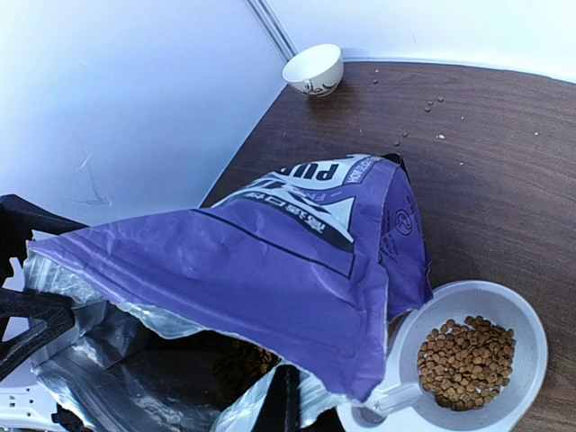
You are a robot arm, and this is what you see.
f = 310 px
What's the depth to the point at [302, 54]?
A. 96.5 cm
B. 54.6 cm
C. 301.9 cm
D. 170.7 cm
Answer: B. 54.6 cm
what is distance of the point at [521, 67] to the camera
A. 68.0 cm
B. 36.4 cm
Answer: B. 36.4 cm
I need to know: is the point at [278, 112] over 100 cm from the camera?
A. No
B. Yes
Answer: A. No
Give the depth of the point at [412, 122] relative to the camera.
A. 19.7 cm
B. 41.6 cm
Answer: B. 41.6 cm
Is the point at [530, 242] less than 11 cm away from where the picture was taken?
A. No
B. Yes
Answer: A. No
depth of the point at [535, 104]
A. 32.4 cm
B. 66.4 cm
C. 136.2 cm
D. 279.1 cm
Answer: A. 32.4 cm
